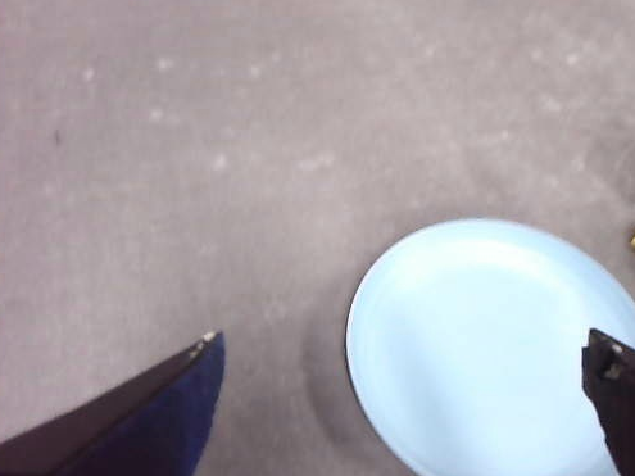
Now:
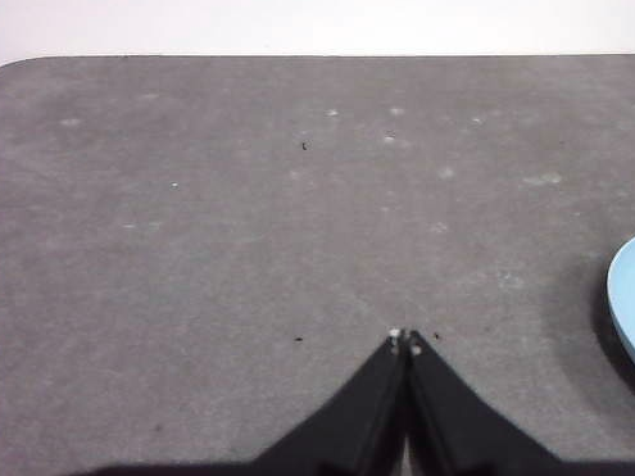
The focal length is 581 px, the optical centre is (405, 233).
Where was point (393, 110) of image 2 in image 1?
[160, 64]
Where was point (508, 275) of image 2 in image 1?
[274, 301]
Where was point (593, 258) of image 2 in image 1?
[353, 267]
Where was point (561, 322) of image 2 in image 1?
[316, 351]
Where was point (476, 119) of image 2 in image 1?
[254, 71]
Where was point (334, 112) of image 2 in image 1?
[90, 73]
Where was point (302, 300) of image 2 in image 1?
[70, 372]
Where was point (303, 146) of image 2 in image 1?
[57, 138]
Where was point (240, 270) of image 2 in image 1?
[2, 342]
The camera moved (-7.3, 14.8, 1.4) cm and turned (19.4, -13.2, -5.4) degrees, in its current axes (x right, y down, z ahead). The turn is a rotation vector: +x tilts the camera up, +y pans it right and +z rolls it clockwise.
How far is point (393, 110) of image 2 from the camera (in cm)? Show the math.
Match in image 1: (160, 64)
Lens distortion: small
With the camera's turn undone = (160, 64) rotated by (-19.4, 13.2, 5.4) degrees = (320, 256)
Shift in y = 256 - 110 = 146 px
Pixels from centre = 256 - 233 = 23 px
Depth = (focal length * move down - pixels from centre * move ahead) / shift = (581 * 14.8 - 23 * 1.4) / 146 = (8598.8 - 32.2) / 146 = 8566.6 / 146 = 58.7 cm
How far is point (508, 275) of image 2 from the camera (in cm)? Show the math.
Match in image 1: (274, 301)
Lens distortion: small
With the camera's turn undone = (274, 301) rotated by (-19.4, 13.2, 5.4) degrees = (389, 505)
Shift in y = 505 - 275 = 230 px
Pixels from centre = 505 - 233 = 272 px
Depth = (focal length * move down - pixels from centre * move ahead) / shift = (581 * 14.8 - 272 * 1.4) / 230 = (8598.8 - 380.8) / 230 = 8218 / 230 = 35.7 cm
